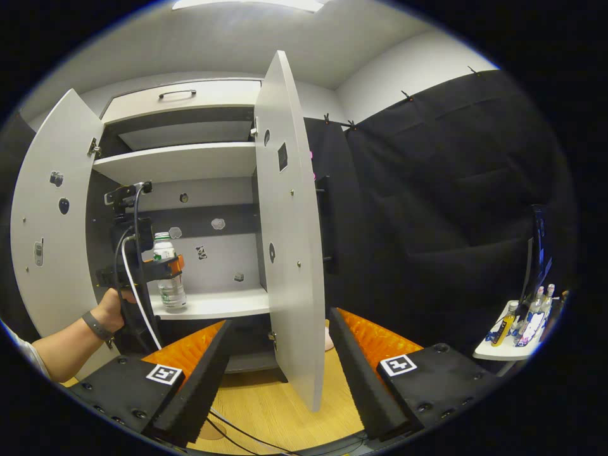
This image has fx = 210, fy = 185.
- Camera distance of the spot at column 446, row 247, in cm?
- It's about 86 centimetres away.
- which is nearer, the spot at column 337, row 140 or the spot at column 161, row 315
- The spot at column 161, row 315 is closest.
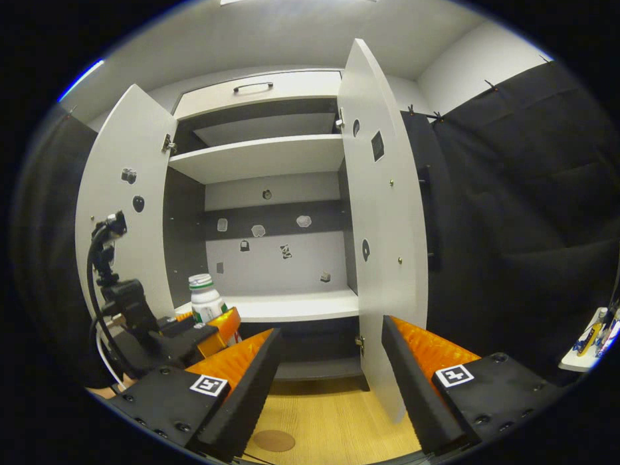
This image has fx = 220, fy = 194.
- Camera distance of the spot at column 489, row 149, in cm?
- It's about 72 centimetres away.
- which is nearer, the spot at column 347, row 100 or the spot at column 368, row 143
- The spot at column 368, row 143 is closest.
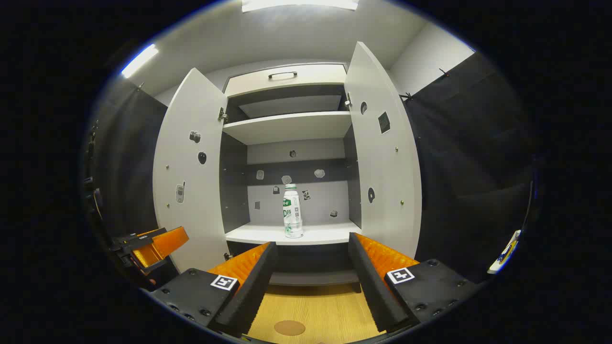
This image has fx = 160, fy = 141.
- Camera distance of the spot at column 411, row 216, in cm?
- It's about 19 centimetres away.
- which is nearer, the spot at column 315, row 260 or the spot at column 431, row 179
- The spot at column 315, row 260 is closest.
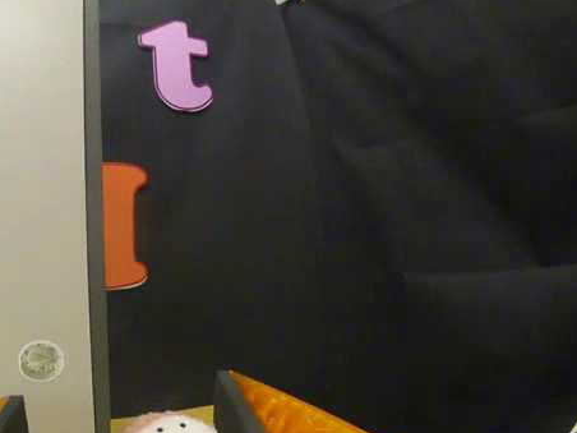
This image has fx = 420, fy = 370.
- Camera distance of the spot at column 361, row 342, in cm?
- It's about 112 centimetres away.
- which is nearer, the spot at column 249, row 72 or the spot at column 133, row 373
- The spot at column 133, row 373 is closest.
